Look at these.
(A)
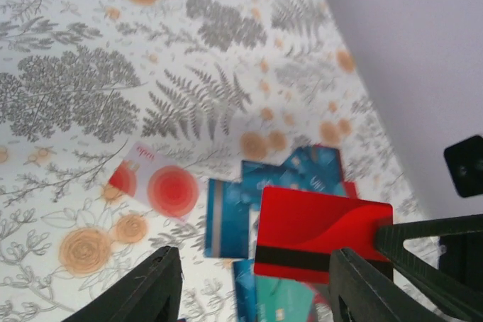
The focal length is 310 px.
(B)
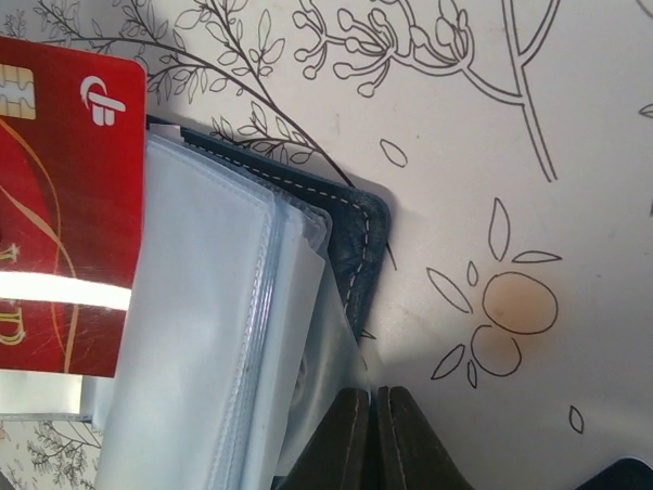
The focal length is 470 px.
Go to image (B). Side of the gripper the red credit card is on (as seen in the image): left
